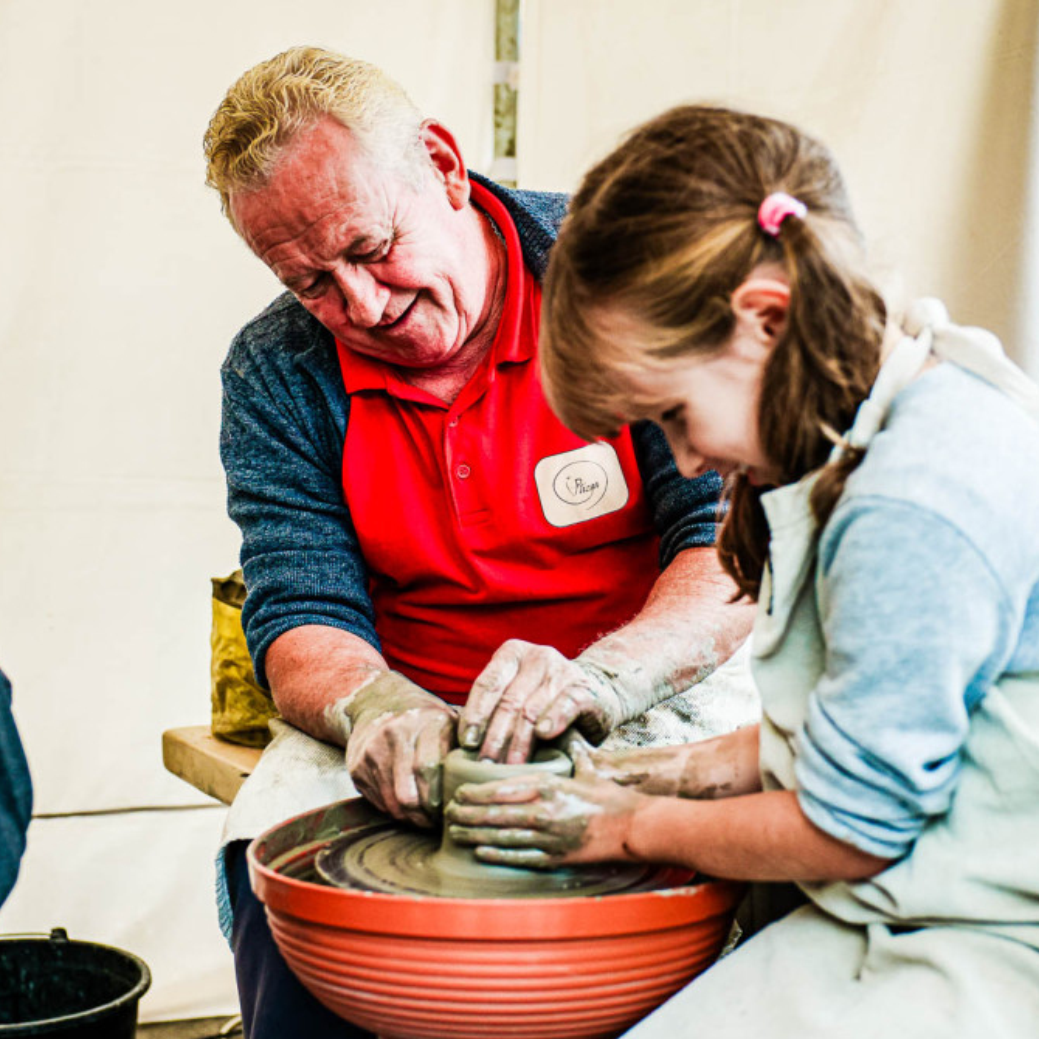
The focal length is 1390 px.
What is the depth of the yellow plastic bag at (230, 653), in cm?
262.5
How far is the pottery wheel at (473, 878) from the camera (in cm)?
145.1
